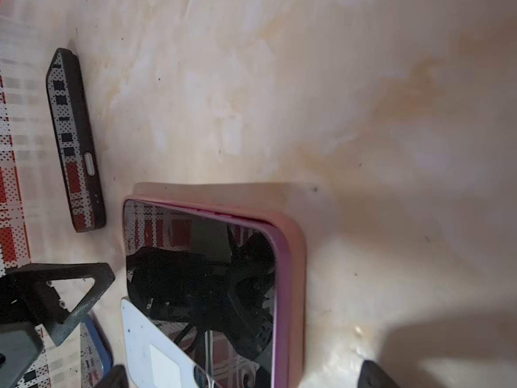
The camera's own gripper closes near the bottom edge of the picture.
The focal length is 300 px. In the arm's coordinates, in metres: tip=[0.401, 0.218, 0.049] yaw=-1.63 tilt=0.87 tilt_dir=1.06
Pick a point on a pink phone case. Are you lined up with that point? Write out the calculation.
Pink phone case: pixel (288, 300)
Going straight down, the gripper lands at: (277, 356)
Offset right in the image ≈ 0.002 m
Offset up in the image ≈ 0.020 m
Image right, in the arm's axes = (cos(yaw), sin(yaw)) = (cos(-1.63), sin(-1.63)) = (-0.059, -0.998)
Image up, in the arm's axes = (-sin(yaw), cos(yaw)) = (0.998, -0.059)
Move = offset right × image right + offset up × image up = 0.002 × (-0.059, -0.998) + 0.020 × (0.998, -0.059) = (0.020, -0.003) m
Target = tip + move = (0.401, 0.218) + (0.020, -0.003) = (0.421, 0.215) m
Length of the move = √(0.020² + (-0.003)²) = 0.02022 m
Lined up (within 0.02 m)? 0.02022 ≥ 0.02, so no
